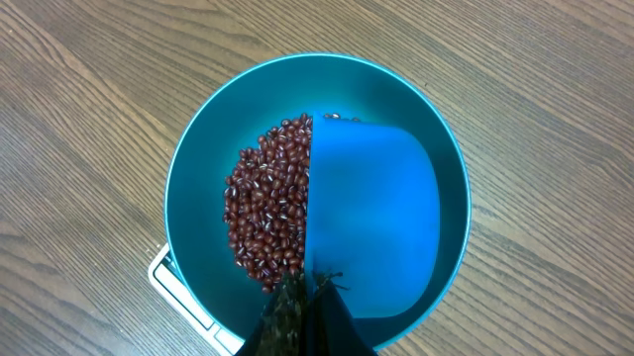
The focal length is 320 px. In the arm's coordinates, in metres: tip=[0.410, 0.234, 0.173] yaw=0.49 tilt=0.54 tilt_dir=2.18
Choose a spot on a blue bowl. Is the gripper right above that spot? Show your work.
Blue bowl: pixel (198, 148)
Spot straight below the gripper: (330, 240)
Error right in the picture ≈ -0.080 m
Error up in the picture ≈ 0.062 m
Picture right, in the arm's axes = (cos(yaw), sin(yaw)) = (cos(0.49), sin(0.49)) = (0.882, 0.471)
Picture up, in the arm's axes = (-sin(yaw), cos(yaw)) = (-0.471, 0.882)
Move = error right * picture right + error up * picture up = -0.080 * (0.882, 0.471) + 0.062 * (-0.471, 0.882) = (-0.100, 0.017) m
Goal = tip + move = (0.410, 0.234) + (-0.100, 0.017) = (0.310, 0.251) m
Distance to move = sqrt((-0.100)^2 + 0.017^2) = 0.101 m
Lined up (within 0.02 m)? 0.101 >= 0.02, so no
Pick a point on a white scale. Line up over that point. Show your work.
White scale: pixel (170, 279)
Spot straight below the gripper: (330, 240)
Error right in the picture ≈ -0.132 m
Error up in the picture ≈ -0.034 m
Picture right, in the arm's axes = (cos(yaw), sin(yaw)) = (cos(0.49), sin(0.49)) = (0.882, 0.471)
Picture up, in the arm's axes = (-sin(yaw), cos(yaw)) = (-0.471, 0.882)
Move = error right * picture right + error up * picture up = -0.132 * (0.882, 0.471) + (-0.034) * (-0.471, 0.882) = (-0.100, -0.092) m
Goal = tip + move = (0.410, 0.234) + (-0.100, -0.092) = (0.310, 0.142) m
Distance to move = sqrt((-0.100)^2 + (-0.092)^2) = 0.136 m
Already lined up (within 0.02 m)? 0.136 >= 0.02, so no
